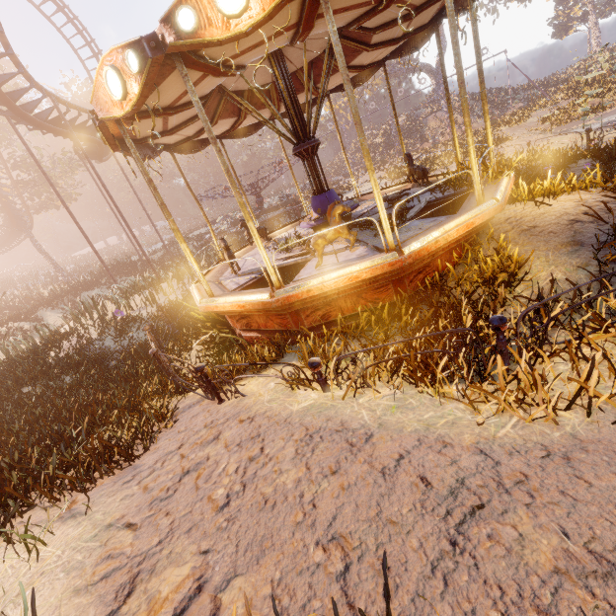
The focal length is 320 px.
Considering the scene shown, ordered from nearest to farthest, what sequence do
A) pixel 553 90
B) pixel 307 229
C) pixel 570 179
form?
pixel 570 179, pixel 307 229, pixel 553 90

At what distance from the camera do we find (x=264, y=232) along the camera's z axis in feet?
33.2

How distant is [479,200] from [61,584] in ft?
22.2

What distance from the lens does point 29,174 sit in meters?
26.3

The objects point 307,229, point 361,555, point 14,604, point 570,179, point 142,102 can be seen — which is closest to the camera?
point 361,555

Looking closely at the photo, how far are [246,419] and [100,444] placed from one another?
1.65 metres

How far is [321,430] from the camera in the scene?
3015 mm

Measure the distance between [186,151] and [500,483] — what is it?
407 inches

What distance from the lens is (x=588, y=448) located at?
2.13 m

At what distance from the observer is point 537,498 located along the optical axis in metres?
1.84

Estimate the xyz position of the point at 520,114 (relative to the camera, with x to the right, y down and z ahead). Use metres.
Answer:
(16.71, -15.23, 24.72)

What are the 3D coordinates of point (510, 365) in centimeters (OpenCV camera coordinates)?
(227, 65, 354)

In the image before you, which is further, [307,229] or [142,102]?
[307,229]

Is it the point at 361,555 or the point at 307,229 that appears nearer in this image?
the point at 361,555

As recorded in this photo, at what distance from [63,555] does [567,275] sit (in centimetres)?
636

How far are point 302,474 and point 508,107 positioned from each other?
53.3m

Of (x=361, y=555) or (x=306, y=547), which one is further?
(x=306, y=547)

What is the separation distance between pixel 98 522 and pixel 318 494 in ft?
7.21

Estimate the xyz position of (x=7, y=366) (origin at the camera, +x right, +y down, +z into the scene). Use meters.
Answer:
(-9.81, 1.92, 10.32)

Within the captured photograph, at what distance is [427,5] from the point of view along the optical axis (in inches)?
221

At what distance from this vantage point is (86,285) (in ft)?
78.4

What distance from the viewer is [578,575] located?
1.48 m

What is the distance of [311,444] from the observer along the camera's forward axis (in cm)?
284
